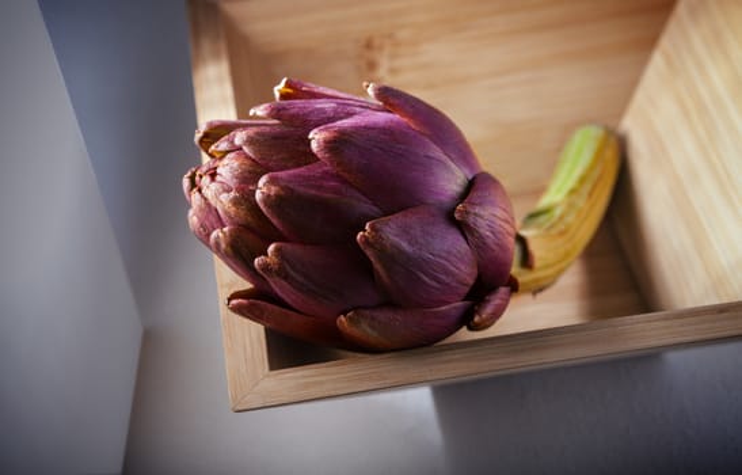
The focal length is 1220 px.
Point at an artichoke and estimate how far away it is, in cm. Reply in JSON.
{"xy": [354, 217], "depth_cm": 33.8}
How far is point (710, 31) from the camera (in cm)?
40.4
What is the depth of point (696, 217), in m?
0.412
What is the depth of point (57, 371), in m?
0.389
